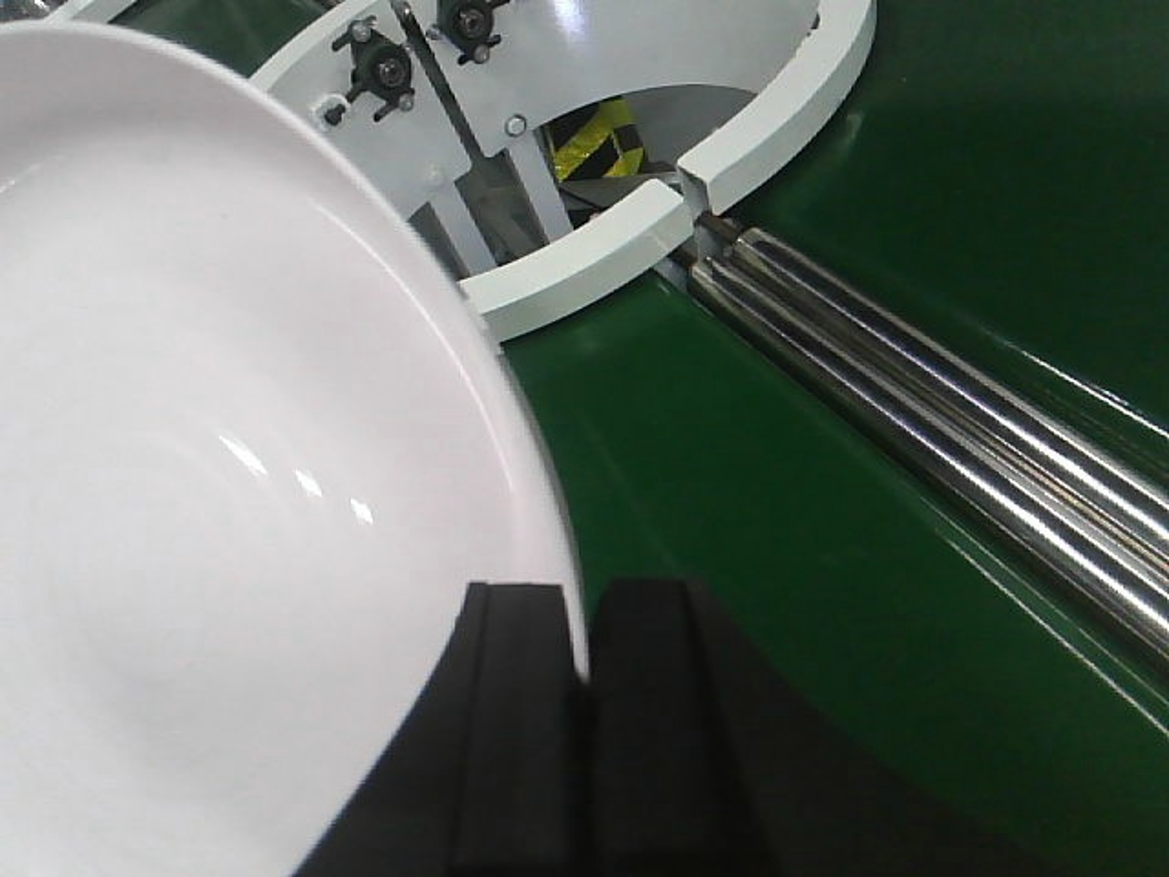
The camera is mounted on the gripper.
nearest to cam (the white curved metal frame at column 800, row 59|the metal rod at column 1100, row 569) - The metal rod
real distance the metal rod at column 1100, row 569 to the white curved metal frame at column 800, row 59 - 41.8 cm
